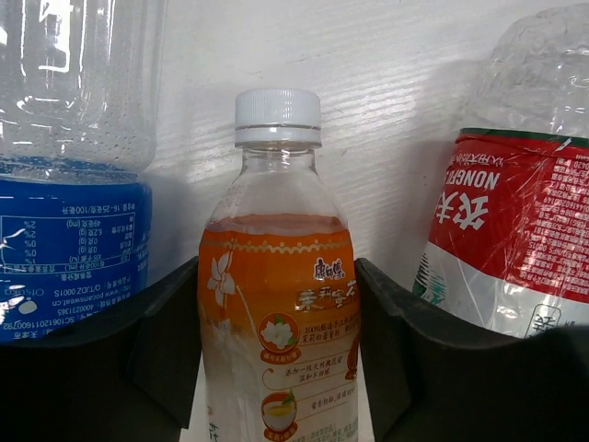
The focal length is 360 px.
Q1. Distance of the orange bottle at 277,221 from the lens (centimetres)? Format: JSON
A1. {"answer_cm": 10.8}

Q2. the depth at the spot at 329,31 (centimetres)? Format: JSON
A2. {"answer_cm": 15.2}

